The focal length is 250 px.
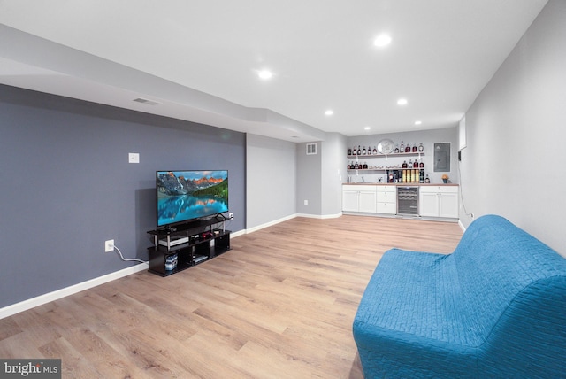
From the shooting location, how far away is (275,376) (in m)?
1.56

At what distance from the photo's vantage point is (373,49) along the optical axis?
2.18m

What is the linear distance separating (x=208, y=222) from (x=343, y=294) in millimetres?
2264

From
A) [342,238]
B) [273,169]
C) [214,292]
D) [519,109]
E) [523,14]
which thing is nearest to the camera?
[523,14]

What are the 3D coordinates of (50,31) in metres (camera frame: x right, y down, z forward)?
(-1.73, -1.18, 1.86)

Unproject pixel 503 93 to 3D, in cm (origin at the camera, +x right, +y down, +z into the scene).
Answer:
(217, -94, 246)

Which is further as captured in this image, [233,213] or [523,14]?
[233,213]

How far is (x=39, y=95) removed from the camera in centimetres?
244

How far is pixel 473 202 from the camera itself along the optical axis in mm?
3932

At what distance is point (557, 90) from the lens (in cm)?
148

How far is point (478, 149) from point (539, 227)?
7.35ft

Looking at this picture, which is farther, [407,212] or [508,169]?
[407,212]

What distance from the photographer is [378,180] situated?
7156 mm

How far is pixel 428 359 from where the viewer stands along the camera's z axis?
1.14 m

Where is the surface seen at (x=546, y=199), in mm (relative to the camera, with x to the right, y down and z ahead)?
(1694, 65, 1604)

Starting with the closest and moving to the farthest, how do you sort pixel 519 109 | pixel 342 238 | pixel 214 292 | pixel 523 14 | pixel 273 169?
1. pixel 523 14
2. pixel 519 109
3. pixel 214 292
4. pixel 342 238
5. pixel 273 169

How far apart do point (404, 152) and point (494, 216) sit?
16.5 feet

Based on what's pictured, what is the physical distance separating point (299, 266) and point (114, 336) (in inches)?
81.4

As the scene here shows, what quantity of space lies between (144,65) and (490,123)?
150 inches

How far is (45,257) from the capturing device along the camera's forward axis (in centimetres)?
248

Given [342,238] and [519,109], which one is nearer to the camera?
[519,109]

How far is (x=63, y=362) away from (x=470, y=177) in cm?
542

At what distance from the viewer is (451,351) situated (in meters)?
1.11
